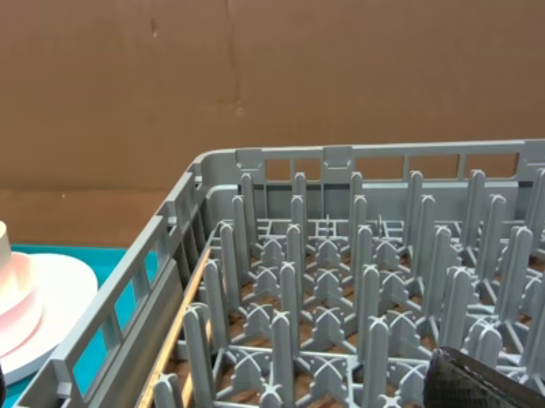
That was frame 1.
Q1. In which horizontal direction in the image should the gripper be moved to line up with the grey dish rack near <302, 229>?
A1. Right.

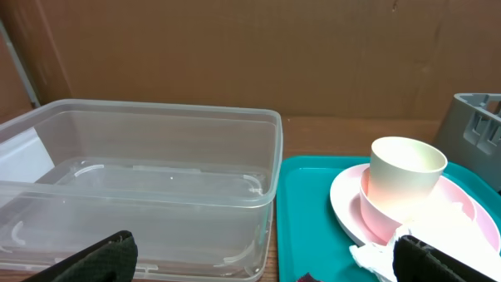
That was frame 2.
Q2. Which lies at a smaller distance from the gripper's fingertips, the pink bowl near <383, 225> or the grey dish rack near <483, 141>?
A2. The pink bowl.

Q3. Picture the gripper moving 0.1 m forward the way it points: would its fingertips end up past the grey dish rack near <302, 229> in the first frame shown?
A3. No.

